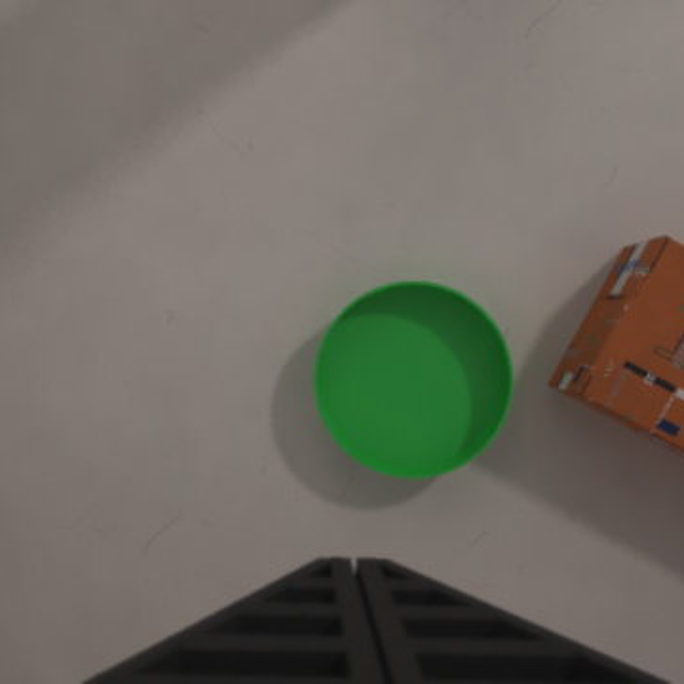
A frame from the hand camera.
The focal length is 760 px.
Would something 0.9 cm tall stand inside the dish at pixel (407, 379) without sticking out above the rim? yes
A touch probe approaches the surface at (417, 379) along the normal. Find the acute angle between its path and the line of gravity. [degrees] 0 degrees
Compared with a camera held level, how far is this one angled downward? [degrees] 89 degrees
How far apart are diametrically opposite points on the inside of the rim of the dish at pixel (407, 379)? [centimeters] 8.5 cm
